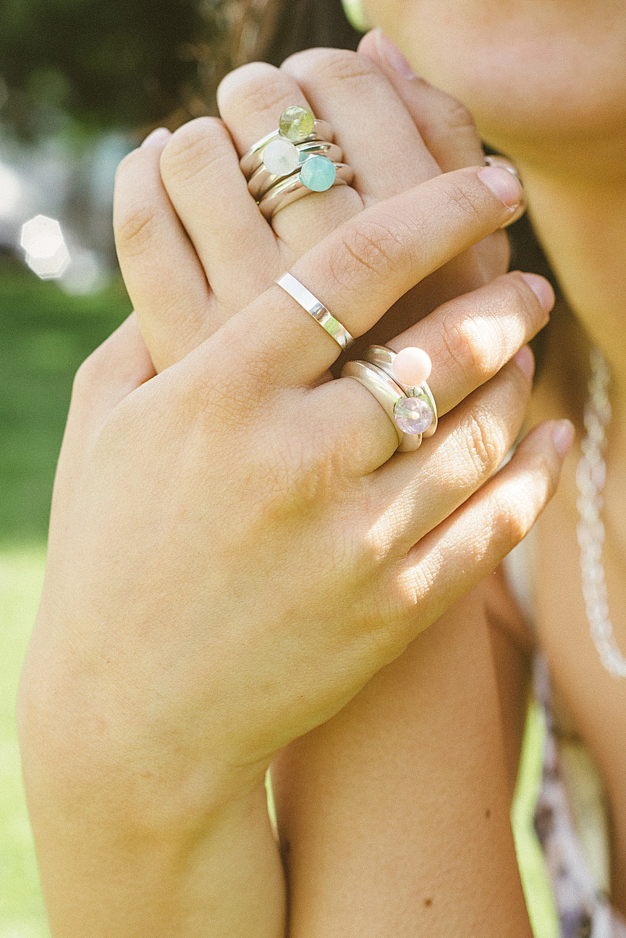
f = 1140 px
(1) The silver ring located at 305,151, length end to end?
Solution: Roughly 2.1 cm
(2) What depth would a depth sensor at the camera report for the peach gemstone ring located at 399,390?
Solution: Roughly 21.6 cm
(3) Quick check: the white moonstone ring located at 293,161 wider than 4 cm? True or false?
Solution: False
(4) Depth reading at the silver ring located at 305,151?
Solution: Roughly 23.4 cm
